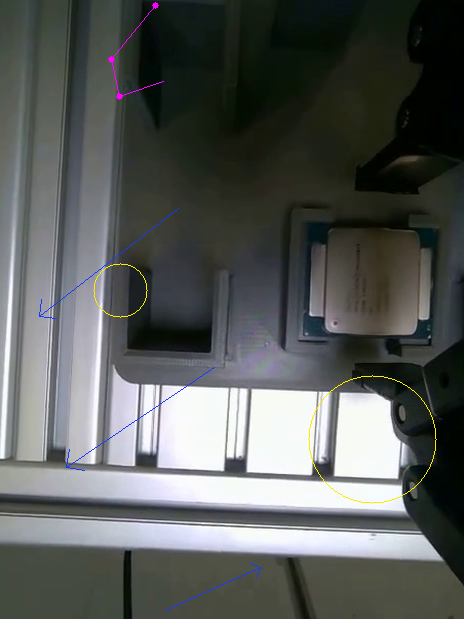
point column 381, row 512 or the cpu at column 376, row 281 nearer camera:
The cpu at column 376, row 281
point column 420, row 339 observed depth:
16.3 cm
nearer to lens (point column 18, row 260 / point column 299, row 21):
Point column 299, row 21
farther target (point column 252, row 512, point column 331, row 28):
Point column 252, row 512
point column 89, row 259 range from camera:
17.8 cm
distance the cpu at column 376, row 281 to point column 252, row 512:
11.7 cm
